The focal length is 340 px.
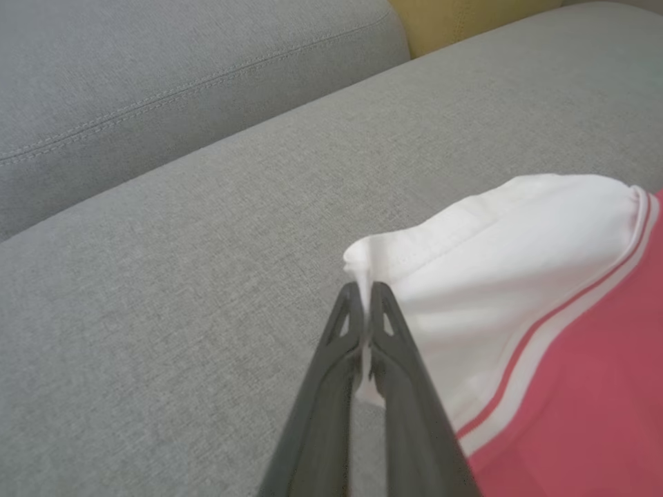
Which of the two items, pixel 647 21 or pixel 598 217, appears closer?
pixel 598 217

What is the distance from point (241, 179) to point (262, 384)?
0.446 ft

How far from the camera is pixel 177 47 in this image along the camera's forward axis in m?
0.365

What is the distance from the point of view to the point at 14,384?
0.515 ft

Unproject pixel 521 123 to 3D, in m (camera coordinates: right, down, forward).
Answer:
(0.144, -0.096, 0.245)

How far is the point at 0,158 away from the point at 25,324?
221 millimetres

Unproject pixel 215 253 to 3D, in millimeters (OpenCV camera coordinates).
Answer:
(-63, 3, 191)

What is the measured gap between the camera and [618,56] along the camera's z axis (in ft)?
1.038

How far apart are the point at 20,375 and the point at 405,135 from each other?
256mm

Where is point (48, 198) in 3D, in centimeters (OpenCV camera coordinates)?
(-25.7, -4.6, 32.6)

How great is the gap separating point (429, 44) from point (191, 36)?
1.107 ft

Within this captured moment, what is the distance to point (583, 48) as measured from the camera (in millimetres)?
328

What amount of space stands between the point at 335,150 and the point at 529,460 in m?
0.207

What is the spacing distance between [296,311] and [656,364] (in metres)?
0.166

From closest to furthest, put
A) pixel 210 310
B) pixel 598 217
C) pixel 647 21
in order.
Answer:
pixel 598 217, pixel 210 310, pixel 647 21

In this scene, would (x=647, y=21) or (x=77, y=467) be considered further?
(x=647, y=21)

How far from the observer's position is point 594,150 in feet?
0.735

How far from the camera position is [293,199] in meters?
0.212

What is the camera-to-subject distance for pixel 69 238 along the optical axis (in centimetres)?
21.2

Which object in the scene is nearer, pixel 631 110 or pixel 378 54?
pixel 631 110

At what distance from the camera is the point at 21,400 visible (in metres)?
0.152

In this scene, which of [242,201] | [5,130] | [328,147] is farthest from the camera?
[5,130]

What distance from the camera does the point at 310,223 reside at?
19.9cm
